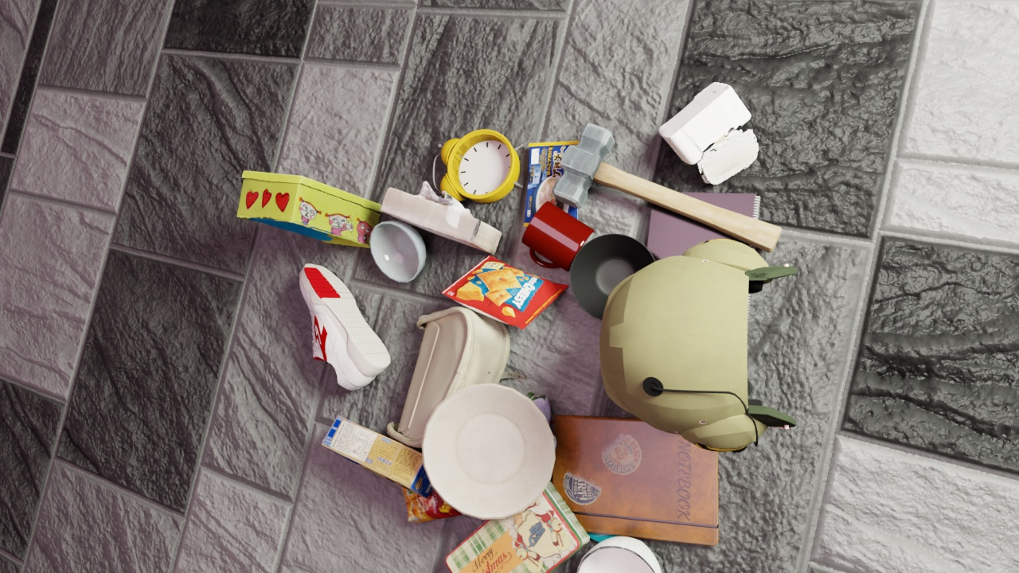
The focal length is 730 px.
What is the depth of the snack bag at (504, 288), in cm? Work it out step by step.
Edge pixels: (442, 292), (567, 285)
Actual size ~ 18.8 cm
Size in the image = sqrt((567 - 442)**2 + (292 - 285)**2) = 125 px
Depth = focal length * actual size / size in the image = 730 * 18.8 / 125 = 109.8 cm
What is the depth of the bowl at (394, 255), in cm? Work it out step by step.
Edge pixels: (397, 220), (398, 282)
Actual size ~ 10.2 cm
Size in the image = sqrt((398 - 397)**2 + (282 - 220)**2) = 62 px
Depth = focal length * actual size / size in the image = 730 * 10.2 / 62 = 120.1 cm
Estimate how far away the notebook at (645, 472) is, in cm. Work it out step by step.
Edge pixels: (552, 480), (718, 480)
Actual size ~ 23.5 cm
Size in the image = 718 - 552 = 166 px
Depth = focal length * actual size / size in the image = 730 * 23.5 / 166 = 103.3 cm
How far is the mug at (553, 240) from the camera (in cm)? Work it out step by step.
Edge pixels: (529, 223), (577, 253)
Actual size ~ 8.5 cm
Size in the image = sqrt((577 - 529)**2 + (253 - 223)**2) = 57 px
Depth = focal length * actual size / size in the image = 730 * 8.5 / 57 = 108.9 cm
